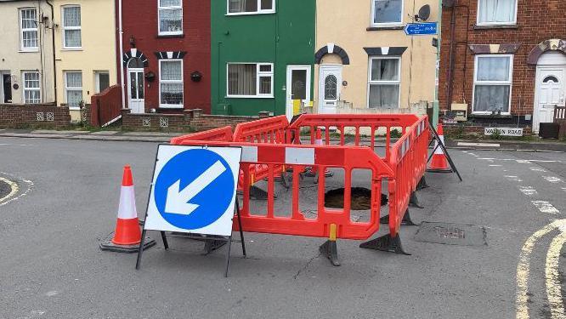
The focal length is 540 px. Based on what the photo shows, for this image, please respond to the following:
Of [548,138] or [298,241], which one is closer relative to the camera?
[298,241]

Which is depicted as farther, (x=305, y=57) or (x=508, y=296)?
(x=305, y=57)

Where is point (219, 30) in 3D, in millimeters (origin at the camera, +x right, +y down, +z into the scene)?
(-2656, -5420, 22547)

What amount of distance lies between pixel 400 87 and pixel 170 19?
10.4 m

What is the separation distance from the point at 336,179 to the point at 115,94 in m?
16.2

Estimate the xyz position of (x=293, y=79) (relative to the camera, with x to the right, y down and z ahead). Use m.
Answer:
(0.43, -3.24, 21.81)

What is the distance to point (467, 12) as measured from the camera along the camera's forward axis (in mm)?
19078

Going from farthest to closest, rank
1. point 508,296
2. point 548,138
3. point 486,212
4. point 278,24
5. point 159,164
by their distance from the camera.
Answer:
1. point 278,24
2. point 548,138
3. point 486,212
4. point 159,164
5. point 508,296

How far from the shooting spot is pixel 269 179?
19.8ft

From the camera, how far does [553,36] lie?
722 inches

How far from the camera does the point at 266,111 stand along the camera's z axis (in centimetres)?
2136

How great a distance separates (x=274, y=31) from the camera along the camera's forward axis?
21703mm

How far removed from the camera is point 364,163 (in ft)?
18.1

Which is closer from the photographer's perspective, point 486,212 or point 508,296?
point 508,296

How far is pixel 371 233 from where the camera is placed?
217 inches

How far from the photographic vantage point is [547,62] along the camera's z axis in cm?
1856

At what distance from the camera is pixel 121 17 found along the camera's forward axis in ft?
78.7

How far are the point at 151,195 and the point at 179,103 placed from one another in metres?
18.7

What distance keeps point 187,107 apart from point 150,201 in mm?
18167

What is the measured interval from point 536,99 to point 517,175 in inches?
356

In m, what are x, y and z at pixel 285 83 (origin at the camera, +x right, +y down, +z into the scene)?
(0.12, -3.07, 21.83)

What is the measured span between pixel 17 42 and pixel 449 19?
19.9 m

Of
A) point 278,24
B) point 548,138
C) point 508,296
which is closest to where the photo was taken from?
point 508,296
